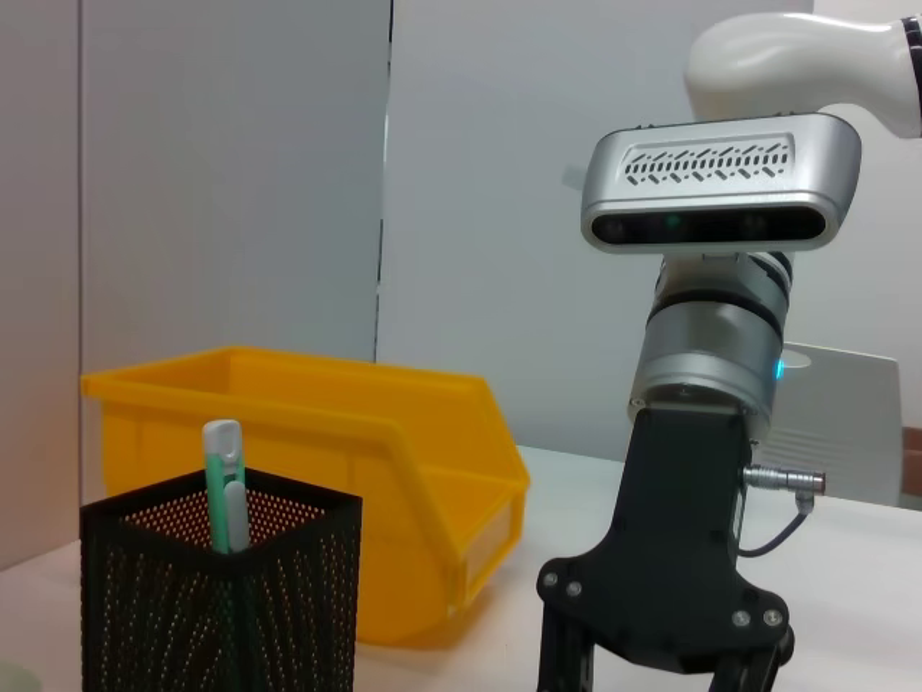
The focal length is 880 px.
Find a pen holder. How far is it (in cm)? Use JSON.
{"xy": [218, 597], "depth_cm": 28.1}
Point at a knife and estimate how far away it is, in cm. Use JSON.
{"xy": [224, 483], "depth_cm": 35.0}
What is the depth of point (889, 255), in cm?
205.9
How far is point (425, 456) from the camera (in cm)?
55.2
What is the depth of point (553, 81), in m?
0.871
